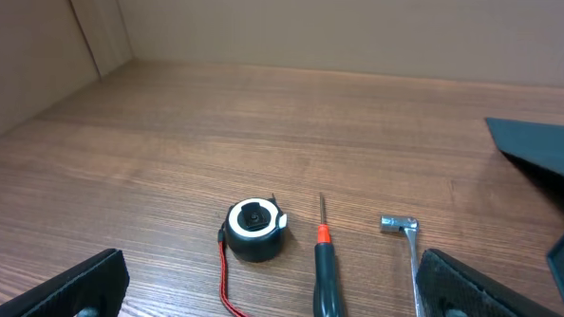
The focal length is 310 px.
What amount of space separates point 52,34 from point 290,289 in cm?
58.7

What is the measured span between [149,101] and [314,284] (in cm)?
42.9

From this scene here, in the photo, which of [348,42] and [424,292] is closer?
[424,292]

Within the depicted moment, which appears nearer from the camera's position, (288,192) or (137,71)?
(288,192)

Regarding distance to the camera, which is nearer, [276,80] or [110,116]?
[110,116]

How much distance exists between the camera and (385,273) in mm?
264

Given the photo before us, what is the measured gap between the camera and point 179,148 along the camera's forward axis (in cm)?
41.7

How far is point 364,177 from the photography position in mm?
360

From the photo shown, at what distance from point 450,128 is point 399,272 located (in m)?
0.258

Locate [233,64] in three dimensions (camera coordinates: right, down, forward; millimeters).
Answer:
(-104, -201, 650)

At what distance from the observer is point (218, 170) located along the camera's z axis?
37.8 cm

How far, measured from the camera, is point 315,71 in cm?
60.2

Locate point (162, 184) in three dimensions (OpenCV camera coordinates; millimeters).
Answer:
(-141, 31, 361)

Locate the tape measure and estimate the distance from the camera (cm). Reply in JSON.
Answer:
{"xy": [254, 231], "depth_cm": 26.4}

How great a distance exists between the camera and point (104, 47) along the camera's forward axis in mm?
635

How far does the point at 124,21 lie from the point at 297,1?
1.276 ft

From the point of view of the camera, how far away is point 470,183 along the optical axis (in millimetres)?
348

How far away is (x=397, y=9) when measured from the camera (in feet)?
1.674
